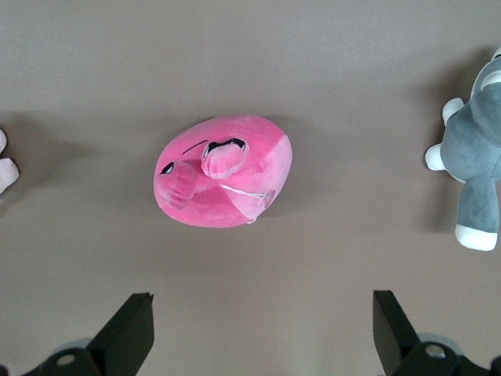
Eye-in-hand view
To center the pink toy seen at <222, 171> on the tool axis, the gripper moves 54 millimetres left and 24 millimetres up.
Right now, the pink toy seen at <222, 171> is 229 millimetres from the gripper tips.
